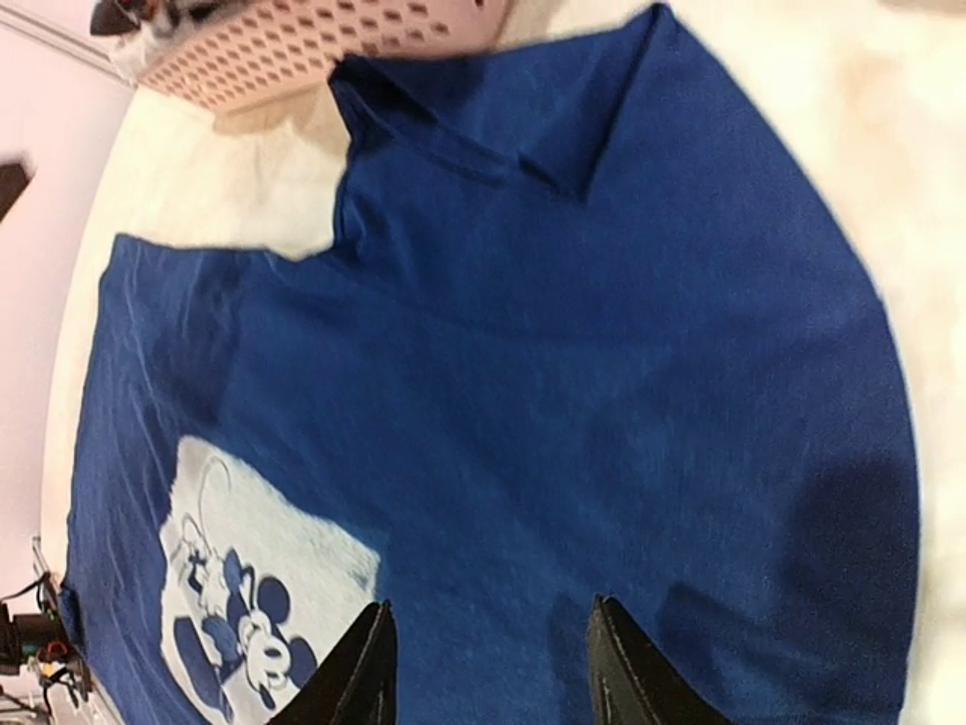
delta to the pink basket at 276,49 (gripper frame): Left 11.2 centimeters, then up 14.4 centimeters, then forward 21.4 centimeters.
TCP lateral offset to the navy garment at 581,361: Right 2.9 centimeters.
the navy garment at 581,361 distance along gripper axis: 7.9 centimeters.
